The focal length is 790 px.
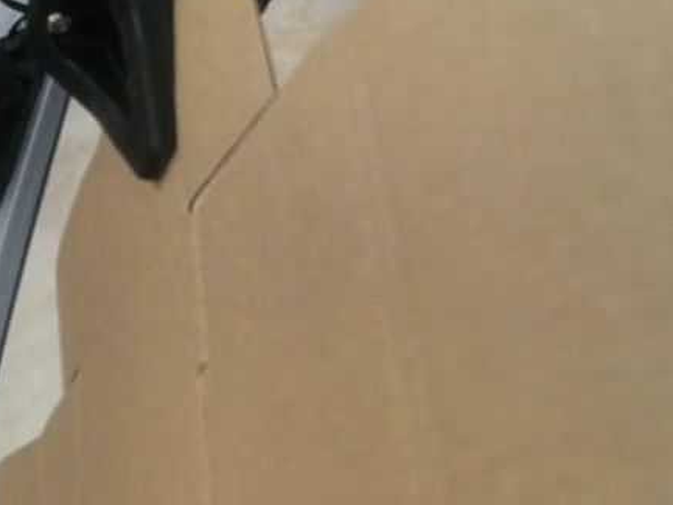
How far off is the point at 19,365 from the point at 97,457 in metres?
0.214

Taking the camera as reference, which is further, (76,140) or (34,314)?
(76,140)

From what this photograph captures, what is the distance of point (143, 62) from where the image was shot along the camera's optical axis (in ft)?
0.583

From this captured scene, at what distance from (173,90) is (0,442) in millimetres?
269

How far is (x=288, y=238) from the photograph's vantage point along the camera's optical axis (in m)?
0.134

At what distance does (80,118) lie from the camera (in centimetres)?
53.2

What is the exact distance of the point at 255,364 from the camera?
0.139 m

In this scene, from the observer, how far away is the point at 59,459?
25.2 cm

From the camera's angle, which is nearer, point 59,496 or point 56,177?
point 59,496

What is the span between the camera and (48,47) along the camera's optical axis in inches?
8.37

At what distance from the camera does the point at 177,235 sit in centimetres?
17.5

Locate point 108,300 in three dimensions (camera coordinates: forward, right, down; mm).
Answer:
(218, -64, 14)

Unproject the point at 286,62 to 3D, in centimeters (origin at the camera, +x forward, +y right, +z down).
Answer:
(49.0, -3.1, -11.9)

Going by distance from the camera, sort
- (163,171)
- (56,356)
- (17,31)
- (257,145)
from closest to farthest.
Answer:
1. (257,145)
2. (163,171)
3. (56,356)
4. (17,31)

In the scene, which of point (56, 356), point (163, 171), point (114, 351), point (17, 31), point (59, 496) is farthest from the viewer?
point (17, 31)

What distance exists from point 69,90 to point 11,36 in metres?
0.473

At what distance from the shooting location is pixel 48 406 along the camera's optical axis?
1.238ft

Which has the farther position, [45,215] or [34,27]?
[45,215]

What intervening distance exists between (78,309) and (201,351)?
4.06 inches

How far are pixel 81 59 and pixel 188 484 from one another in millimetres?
122

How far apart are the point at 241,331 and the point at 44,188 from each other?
0.399 metres

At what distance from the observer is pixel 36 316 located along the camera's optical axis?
0.421 m

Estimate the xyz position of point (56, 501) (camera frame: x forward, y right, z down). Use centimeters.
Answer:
(24.9, -9.3, 8.4)
